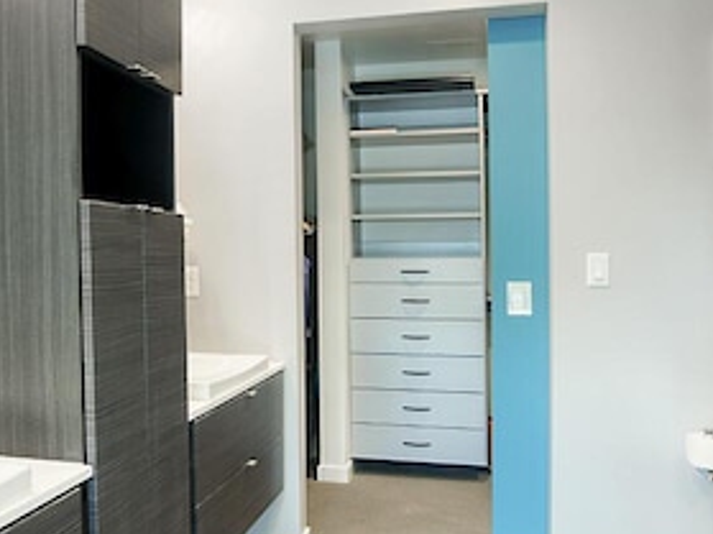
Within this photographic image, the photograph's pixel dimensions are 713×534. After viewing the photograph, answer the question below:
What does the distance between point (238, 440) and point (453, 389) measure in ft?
6.59

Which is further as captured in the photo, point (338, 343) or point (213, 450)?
point (338, 343)

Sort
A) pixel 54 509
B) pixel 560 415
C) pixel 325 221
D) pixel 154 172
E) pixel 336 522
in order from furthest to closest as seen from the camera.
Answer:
pixel 325 221 → pixel 336 522 → pixel 560 415 → pixel 154 172 → pixel 54 509

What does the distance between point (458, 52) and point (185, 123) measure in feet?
6.70

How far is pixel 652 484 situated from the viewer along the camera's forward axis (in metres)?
2.79

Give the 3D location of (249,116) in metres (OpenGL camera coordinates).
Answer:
(-0.46, 0.64, -2.90)

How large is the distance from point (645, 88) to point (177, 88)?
1.78m

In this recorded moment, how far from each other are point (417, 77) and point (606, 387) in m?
2.30

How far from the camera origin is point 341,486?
12.8 ft

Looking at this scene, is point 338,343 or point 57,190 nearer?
point 57,190

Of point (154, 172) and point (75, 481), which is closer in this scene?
point (75, 481)

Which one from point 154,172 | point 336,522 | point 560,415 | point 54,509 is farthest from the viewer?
point 336,522

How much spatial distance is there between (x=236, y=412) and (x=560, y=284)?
1.35 meters

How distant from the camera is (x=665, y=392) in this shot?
2.78m

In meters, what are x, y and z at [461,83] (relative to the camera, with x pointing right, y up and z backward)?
(0.60, 1.09, -4.20)

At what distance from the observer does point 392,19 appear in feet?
9.45

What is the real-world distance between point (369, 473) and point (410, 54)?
8.29 ft

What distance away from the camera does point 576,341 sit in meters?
2.81

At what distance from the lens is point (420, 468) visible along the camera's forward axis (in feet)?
13.9

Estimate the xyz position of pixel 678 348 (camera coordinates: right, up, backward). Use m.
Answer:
(1.18, -0.30, -2.77)

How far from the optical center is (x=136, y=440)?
64.3 inches

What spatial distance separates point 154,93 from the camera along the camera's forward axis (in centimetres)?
196

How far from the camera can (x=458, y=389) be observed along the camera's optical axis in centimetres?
411
